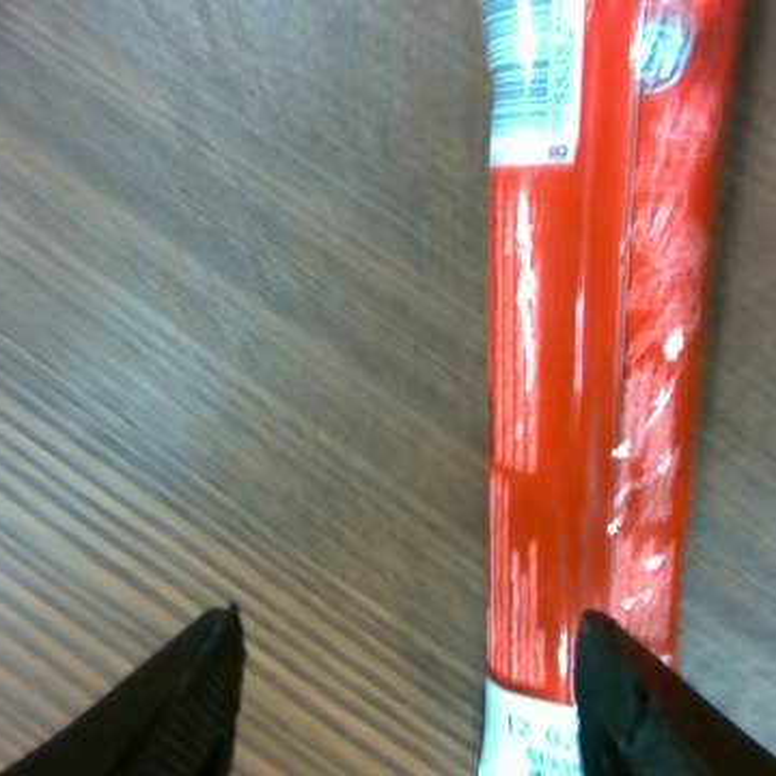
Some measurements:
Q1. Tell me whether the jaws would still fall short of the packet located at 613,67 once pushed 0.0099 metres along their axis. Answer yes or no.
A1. Yes.

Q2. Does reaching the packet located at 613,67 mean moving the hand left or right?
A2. Right.

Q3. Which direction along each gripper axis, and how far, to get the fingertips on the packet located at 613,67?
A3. 0.025 metres to the right / 0.071 metres up / 0.022 metres forward.

